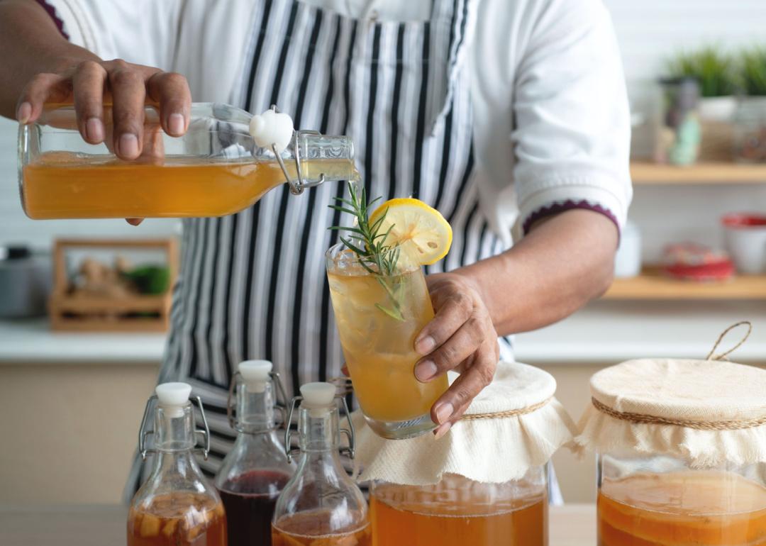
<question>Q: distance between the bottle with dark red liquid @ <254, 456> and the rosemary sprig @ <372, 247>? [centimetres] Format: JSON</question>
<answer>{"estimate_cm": 21.6}</answer>
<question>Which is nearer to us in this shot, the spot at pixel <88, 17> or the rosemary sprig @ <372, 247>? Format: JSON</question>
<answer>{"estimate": "rosemary sprig @ <372, 247>"}</answer>
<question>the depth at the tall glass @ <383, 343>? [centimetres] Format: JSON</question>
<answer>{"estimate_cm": 106.5}</answer>
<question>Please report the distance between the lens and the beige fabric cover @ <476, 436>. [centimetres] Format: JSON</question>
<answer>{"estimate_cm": 112.7}</answer>
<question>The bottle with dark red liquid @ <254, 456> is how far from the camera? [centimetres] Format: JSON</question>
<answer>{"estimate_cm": 115.9}</answer>
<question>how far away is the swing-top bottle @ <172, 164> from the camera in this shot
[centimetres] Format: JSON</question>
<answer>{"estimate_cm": 113.3}</answer>
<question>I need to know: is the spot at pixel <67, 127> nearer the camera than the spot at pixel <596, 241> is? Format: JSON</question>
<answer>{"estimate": true}</answer>
